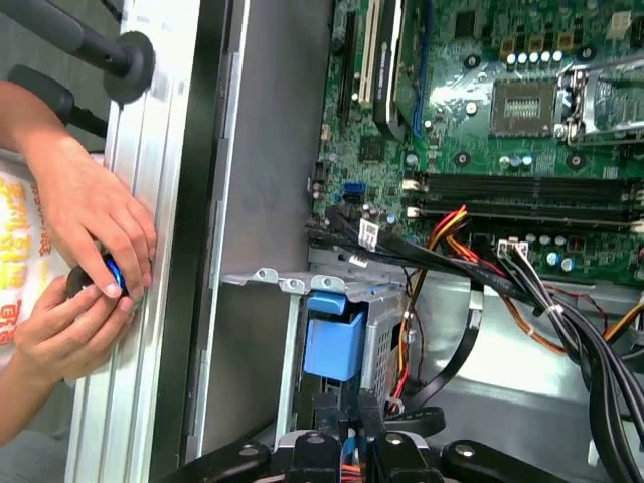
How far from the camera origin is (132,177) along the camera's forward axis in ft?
1.492

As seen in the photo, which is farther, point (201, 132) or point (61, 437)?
point (61, 437)

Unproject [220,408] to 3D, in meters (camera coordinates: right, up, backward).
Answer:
(-0.061, -0.100, -0.246)

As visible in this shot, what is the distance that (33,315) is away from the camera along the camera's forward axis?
40.3 centimetres

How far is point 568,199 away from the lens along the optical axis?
0.269 m

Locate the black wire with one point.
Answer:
[458, 362]

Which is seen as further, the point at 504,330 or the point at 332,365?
the point at 504,330

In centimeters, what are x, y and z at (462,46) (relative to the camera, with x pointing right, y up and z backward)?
(10.9, 15.3, -30.4)

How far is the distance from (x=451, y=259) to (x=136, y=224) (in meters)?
0.329

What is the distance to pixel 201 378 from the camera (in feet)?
0.666

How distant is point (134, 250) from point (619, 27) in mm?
443

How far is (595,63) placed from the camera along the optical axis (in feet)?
0.880

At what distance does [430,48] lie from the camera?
31.4cm

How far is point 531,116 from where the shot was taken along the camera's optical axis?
0.283 meters

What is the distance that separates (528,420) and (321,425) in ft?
0.779

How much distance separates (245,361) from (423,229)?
6.46 inches

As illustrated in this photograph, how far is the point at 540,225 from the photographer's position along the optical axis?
273 millimetres

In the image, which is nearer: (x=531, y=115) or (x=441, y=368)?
(x=531, y=115)
